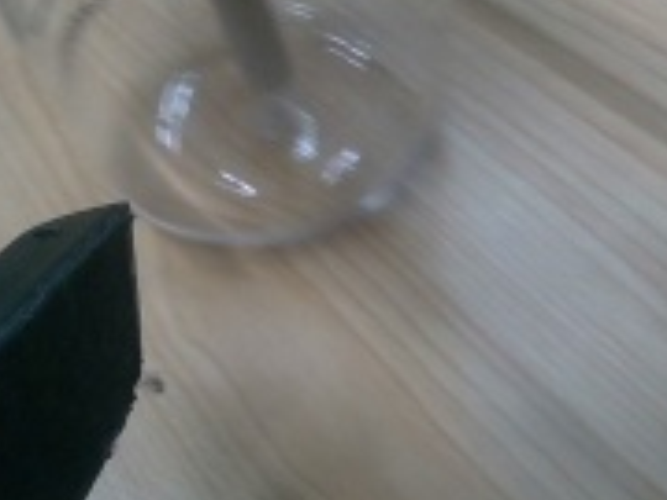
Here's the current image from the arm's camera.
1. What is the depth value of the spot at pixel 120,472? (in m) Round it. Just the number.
0.13
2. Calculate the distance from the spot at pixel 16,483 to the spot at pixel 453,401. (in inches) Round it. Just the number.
3
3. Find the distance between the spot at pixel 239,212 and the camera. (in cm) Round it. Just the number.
15
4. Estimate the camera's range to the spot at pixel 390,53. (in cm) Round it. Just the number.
18
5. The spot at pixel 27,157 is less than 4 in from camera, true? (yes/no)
No.
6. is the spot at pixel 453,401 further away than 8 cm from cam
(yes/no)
Yes.
